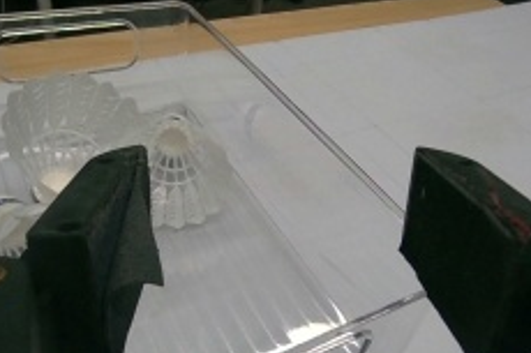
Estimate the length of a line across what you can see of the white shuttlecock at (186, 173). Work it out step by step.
Real size ≈ 6.8 cm
Opposite edges: (180, 115), (192, 223)
Size in pixels = √((192 - 180)² + (223 - 115)²) = 109 px
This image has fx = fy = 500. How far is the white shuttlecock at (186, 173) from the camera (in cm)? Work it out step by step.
Distance = focal length × real size / size in pixels = 500 × 6.8 / 109 = 31.2 cm
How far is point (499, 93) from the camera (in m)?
0.452
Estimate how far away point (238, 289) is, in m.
0.258
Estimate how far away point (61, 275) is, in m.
0.076
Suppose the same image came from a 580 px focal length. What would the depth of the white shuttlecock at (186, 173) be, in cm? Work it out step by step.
Distance = focal length × real size / size in pixels = 580 × 6.8 / 109 = 36.2 cm
